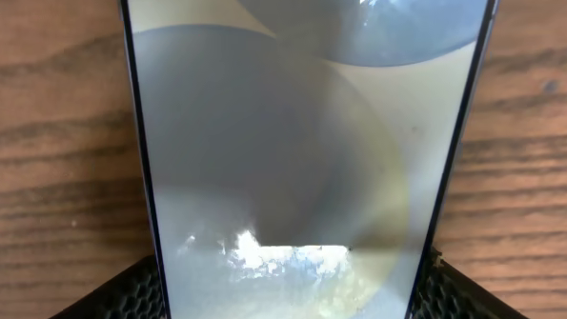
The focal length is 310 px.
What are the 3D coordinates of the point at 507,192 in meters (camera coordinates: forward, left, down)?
(0.088, -0.063, 0.009)

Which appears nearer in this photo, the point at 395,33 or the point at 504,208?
the point at 395,33

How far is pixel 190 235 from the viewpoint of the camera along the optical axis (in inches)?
3.30

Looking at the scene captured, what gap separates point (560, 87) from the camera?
7.7 centimetres

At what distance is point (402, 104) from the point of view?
0.073m

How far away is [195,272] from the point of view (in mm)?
88

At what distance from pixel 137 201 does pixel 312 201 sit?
51 millimetres

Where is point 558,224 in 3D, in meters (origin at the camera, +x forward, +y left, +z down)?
(0.091, -0.081, 0.019)

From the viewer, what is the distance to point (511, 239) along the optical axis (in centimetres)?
9.3

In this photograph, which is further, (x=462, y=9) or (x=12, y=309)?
(x=12, y=309)

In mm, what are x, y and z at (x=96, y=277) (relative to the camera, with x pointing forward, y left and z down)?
(101, 62, 39)

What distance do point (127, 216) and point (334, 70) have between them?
73mm

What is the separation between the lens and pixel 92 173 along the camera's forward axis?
8.7cm

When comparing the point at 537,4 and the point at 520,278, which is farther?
the point at 520,278

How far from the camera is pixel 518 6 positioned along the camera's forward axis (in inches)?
2.79

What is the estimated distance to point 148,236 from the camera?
0.094 m

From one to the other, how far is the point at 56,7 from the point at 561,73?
0.122 metres

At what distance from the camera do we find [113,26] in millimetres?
73

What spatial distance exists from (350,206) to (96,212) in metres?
0.074

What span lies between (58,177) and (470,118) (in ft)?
0.375

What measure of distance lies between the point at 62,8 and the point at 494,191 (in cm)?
12.1
